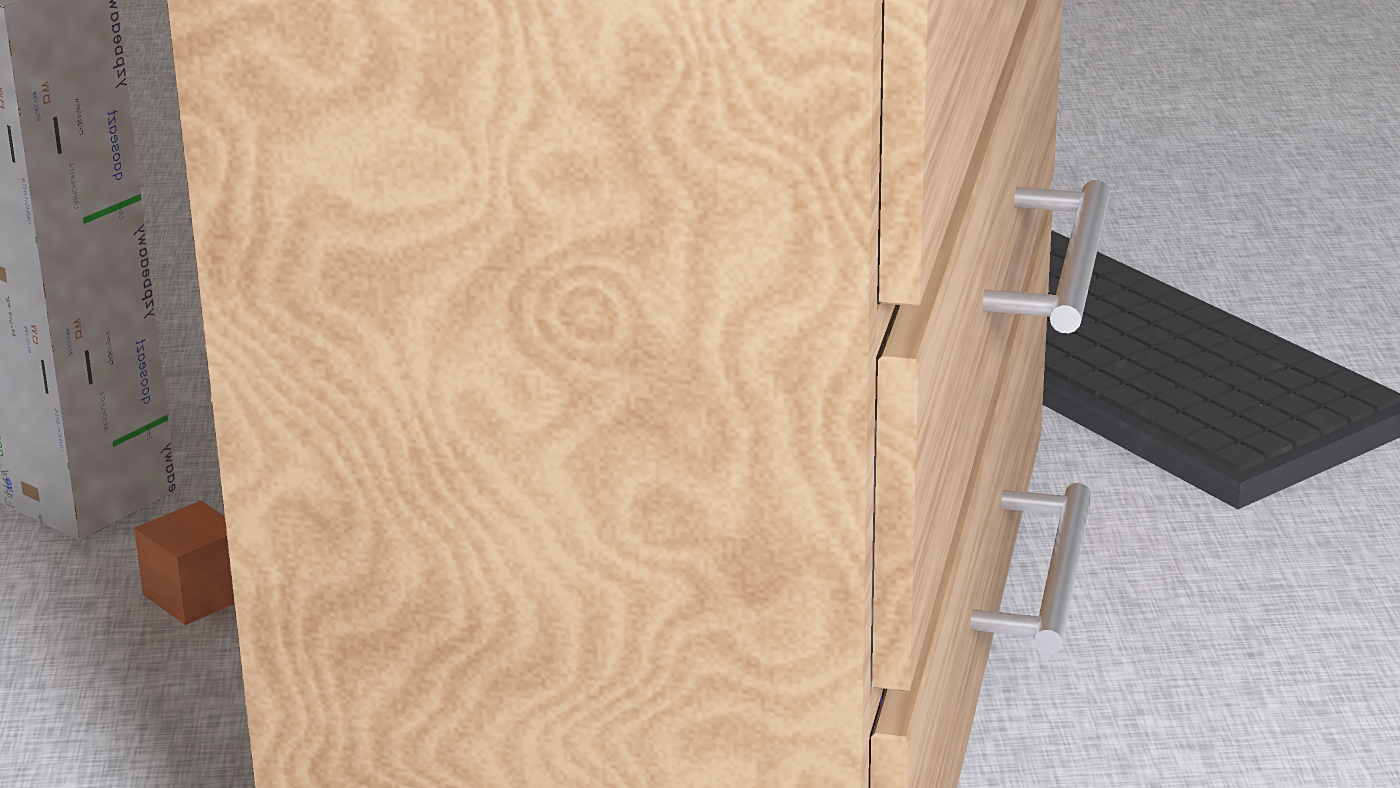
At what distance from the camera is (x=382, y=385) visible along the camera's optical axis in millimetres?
814

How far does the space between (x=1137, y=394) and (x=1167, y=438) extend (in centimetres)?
4.0

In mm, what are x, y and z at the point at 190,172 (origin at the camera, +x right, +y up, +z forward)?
(-150, 65, 795)

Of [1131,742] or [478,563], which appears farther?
[1131,742]

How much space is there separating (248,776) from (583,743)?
25.7 cm

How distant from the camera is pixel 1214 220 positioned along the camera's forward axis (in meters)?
1.531

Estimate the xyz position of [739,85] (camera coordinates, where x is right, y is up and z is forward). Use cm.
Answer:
(1.1, 8.5, 74.3)

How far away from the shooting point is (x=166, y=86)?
5.710 ft

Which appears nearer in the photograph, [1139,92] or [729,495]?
[729,495]

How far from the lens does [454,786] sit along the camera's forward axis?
87.9 cm

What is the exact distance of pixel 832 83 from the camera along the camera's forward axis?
0.737m

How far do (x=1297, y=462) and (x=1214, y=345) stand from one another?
4.59 inches

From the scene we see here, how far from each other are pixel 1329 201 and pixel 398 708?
84.9 centimetres

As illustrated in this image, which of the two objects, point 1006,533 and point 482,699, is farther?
point 1006,533

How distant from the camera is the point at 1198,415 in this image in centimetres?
128.9

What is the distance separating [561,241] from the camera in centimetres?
77.8

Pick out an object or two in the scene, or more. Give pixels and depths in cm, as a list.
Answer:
- cube (186, 562): 115.8 cm

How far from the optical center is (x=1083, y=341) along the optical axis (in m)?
1.360
